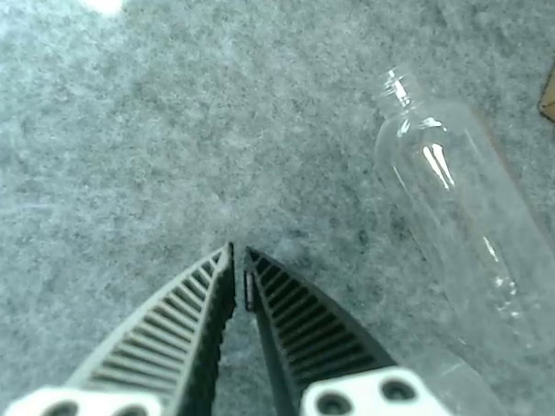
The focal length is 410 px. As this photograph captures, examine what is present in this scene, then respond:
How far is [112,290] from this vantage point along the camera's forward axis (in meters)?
0.131

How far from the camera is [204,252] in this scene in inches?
5.50

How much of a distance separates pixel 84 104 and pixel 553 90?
0.191m

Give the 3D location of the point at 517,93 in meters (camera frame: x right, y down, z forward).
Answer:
(0.105, -0.050, 0.183)

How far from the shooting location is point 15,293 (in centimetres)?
12.5

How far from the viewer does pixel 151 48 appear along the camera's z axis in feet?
0.486

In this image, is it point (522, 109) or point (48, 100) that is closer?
point (48, 100)

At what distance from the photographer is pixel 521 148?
0.179 m

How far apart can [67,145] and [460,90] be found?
15.4 centimetres

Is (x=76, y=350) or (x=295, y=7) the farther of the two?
(x=295, y=7)

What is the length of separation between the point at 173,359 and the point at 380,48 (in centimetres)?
14.3

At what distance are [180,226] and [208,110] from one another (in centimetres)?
4.3

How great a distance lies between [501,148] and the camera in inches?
6.90

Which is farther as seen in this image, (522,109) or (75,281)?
(522,109)

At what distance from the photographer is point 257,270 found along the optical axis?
11.8 cm

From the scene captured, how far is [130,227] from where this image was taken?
0.136 m

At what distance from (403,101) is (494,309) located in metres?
0.090

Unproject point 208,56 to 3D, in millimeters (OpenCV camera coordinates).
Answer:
(-25, -55, 153)

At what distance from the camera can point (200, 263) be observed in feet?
0.384

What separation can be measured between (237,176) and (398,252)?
0.068 meters

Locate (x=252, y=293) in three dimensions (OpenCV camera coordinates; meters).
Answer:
(-0.007, 0.024, 0.114)
